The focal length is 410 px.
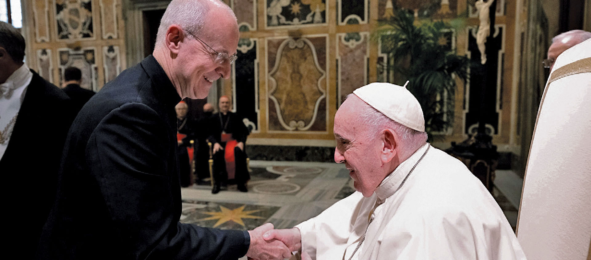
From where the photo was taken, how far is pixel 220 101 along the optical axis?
22.4ft

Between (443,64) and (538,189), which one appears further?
(443,64)

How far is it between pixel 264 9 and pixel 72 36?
192 inches

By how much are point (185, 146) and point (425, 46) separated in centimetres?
399

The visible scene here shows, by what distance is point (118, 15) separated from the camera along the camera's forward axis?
9.50m

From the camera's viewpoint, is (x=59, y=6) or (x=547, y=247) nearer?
(x=547, y=247)

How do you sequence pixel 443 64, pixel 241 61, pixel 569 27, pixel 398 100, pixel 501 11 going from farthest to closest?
pixel 241 61 → pixel 501 11 → pixel 443 64 → pixel 569 27 → pixel 398 100

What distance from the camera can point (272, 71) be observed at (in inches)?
340

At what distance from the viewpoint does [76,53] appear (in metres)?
9.94

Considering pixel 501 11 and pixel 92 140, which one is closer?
pixel 92 140

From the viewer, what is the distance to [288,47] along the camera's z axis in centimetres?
855

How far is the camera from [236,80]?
28.9 ft

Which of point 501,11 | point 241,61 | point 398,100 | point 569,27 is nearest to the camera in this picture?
point 398,100

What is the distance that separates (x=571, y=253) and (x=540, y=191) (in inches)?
9.3

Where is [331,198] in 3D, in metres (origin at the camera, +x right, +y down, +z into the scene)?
(0.51, 0.95, 5.77)

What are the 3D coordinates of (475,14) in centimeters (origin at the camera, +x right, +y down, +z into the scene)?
(327, -210, 752)

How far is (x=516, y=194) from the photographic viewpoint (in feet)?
18.6

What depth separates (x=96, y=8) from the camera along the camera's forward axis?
9.62 meters

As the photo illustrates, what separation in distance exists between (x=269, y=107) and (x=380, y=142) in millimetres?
7223

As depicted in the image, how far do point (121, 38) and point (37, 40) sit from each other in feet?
7.75

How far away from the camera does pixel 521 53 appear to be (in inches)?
284

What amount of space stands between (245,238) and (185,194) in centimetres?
474

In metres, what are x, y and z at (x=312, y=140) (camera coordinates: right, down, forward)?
(0.36, 0.22, 8.50)
